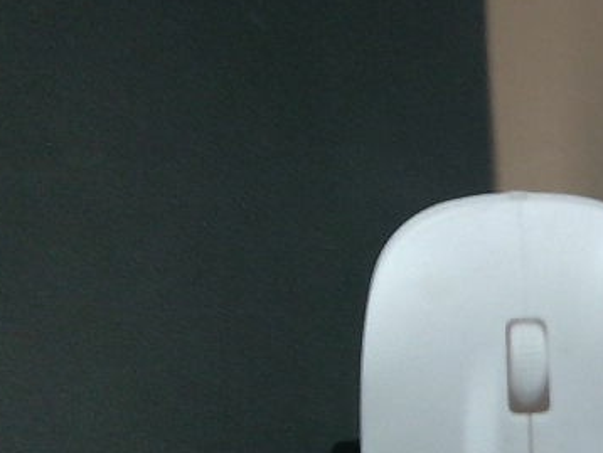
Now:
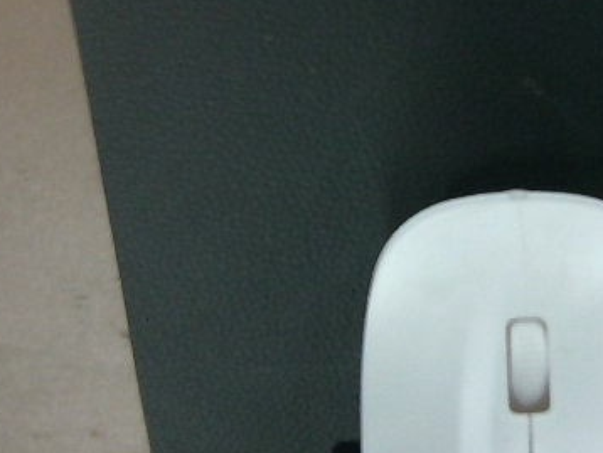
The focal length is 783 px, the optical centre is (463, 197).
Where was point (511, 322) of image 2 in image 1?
moved
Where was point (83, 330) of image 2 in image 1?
out of view
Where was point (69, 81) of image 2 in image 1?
out of view
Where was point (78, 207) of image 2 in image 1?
out of view
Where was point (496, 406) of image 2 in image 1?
moved
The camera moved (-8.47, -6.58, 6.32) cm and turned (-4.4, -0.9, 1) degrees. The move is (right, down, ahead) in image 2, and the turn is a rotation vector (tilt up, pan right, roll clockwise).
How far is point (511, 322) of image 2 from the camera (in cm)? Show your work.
Same point in image 1: it moved, so can't triangulate
Estimated depth ≈ 13.5 cm
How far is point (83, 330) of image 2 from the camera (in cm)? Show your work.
Same point in image 1: out of view, so can't triangulate
Estimated depth ≈ 16.0 cm
